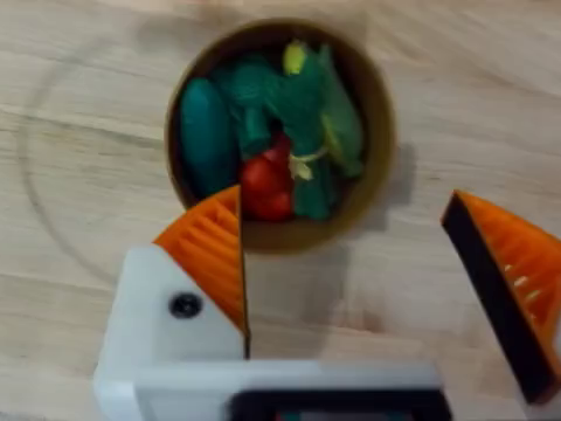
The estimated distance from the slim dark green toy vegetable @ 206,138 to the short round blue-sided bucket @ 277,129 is 2.0 inches.
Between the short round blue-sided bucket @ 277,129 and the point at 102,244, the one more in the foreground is the short round blue-sided bucket @ 277,129.
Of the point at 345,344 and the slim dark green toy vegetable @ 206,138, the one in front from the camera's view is the slim dark green toy vegetable @ 206,138.
